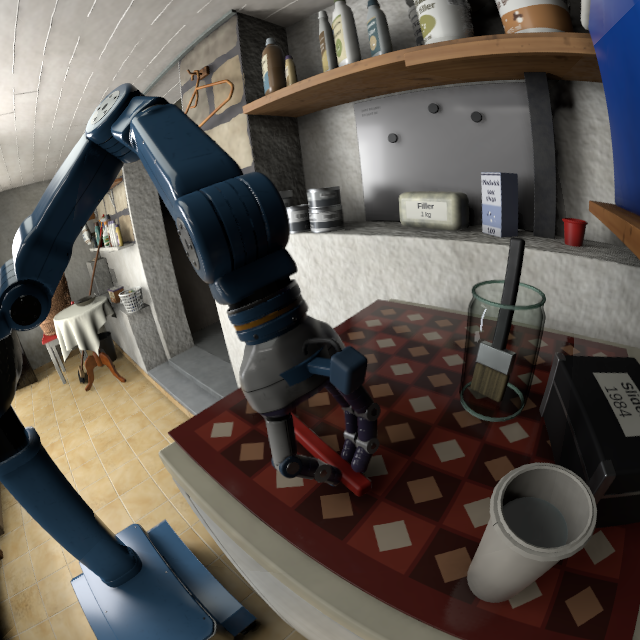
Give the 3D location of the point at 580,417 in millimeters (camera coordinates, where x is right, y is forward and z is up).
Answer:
(238, 219, -89)

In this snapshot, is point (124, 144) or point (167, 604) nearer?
point (124, 144)

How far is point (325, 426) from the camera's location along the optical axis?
15.06 inches

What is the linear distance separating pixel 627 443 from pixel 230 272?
1.142 ft

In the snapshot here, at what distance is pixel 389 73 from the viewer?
63.9 cm

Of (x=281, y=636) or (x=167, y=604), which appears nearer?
(x=167, y=604)

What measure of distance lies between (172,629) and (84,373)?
261.9 centimetres

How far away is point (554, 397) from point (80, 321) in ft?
8.907

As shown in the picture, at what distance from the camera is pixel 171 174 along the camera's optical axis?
0.216 meters

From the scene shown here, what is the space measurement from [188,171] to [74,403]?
289.2cm

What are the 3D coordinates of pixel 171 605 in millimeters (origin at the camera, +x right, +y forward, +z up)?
(-456, 641, -876)

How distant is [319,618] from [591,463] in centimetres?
29.5

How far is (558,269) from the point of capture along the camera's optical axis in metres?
0.544

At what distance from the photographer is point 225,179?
0.230m

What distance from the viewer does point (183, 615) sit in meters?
0.616

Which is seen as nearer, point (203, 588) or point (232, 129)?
point (203, 588)

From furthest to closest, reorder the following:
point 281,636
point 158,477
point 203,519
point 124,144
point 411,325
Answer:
point 158,477, point 281,636, point 411,325, point 203,519, point 124,144

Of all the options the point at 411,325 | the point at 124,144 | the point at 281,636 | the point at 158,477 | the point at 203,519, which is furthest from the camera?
the point at 158,477

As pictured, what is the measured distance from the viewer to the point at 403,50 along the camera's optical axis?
53.2cm

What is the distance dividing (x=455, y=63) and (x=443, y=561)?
889 mm

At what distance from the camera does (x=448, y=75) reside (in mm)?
629

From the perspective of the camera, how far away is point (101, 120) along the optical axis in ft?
0.967

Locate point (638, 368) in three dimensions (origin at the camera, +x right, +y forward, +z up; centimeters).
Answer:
(36.5, 23.9, -5.6)
